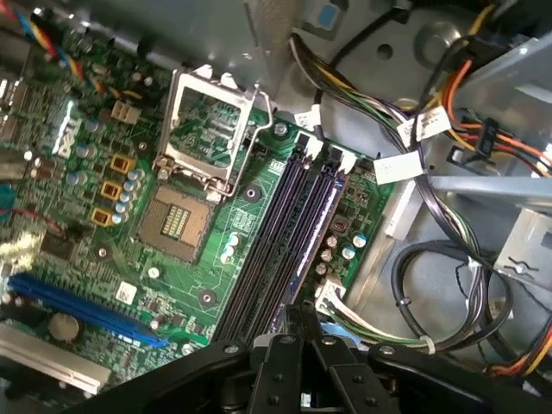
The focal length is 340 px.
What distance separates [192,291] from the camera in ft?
0.735

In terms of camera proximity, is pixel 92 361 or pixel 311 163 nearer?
pixel 311 163

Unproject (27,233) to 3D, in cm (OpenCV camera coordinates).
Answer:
(-16.6, 1.5, 22.5)

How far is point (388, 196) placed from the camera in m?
0.212

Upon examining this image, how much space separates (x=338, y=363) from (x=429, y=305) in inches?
6.28

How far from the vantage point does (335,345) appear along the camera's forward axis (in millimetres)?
115

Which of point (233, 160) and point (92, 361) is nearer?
point (233, 160)

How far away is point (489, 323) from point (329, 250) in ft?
0.325

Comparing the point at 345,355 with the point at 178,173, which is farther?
the point at 178,173

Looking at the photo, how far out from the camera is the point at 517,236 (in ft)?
0.554

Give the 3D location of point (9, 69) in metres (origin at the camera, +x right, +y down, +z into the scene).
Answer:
(-0.159, -0.084, 0.201)

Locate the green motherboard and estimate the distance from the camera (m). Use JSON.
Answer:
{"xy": [186, 285], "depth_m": 0.224}

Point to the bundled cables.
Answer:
(398, 279)

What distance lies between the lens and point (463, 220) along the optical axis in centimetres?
18.7

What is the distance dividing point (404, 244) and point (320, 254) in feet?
0.201

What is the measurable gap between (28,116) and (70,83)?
0.115 ft

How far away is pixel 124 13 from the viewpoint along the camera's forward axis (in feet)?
0.516

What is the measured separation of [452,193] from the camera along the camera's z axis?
209mm

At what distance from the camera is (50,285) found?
0.741 feet
